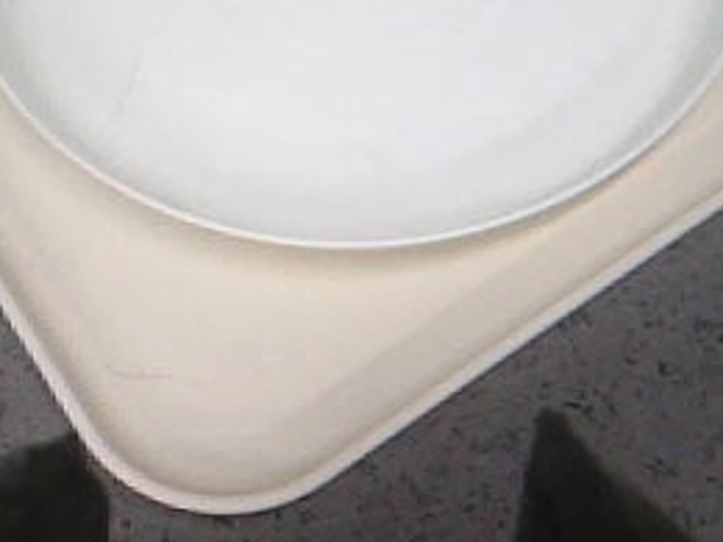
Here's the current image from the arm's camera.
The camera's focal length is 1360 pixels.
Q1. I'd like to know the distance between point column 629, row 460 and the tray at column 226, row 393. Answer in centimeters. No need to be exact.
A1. Roughly 8 cm.

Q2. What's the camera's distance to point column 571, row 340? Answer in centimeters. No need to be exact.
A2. Roughly 28 cm.

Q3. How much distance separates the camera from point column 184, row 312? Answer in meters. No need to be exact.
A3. Roughly 0.29 m.

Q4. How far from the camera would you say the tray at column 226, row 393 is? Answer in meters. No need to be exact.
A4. Roughly 0.28 m.

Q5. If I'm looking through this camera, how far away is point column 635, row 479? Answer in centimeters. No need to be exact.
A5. Roughly 27 cm.

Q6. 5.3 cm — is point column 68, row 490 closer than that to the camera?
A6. Nope.

